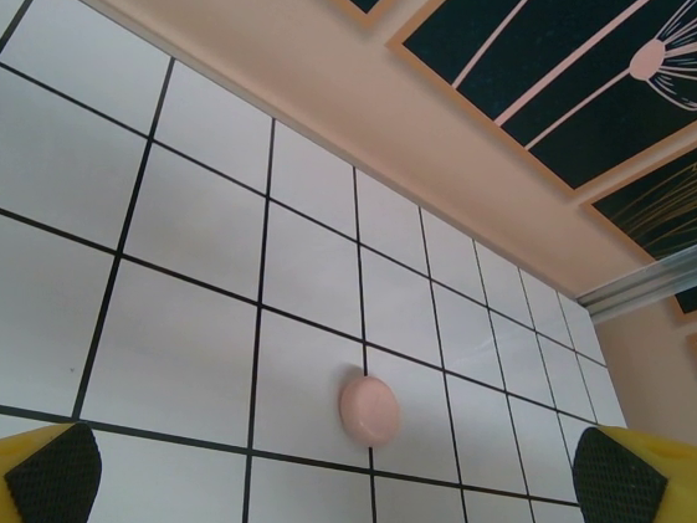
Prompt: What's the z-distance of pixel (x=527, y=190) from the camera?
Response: 24.0 inches

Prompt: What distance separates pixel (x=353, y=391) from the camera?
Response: 13.6 inches

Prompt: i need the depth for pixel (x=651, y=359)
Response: 29.4 inches

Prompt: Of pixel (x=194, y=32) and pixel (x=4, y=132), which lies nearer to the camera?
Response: Pixel (x=4, y=132)

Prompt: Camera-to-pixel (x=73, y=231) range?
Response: 10.8 inches

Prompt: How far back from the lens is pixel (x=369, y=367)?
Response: 15.3 inches

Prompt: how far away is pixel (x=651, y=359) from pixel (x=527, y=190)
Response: 14.1 inches

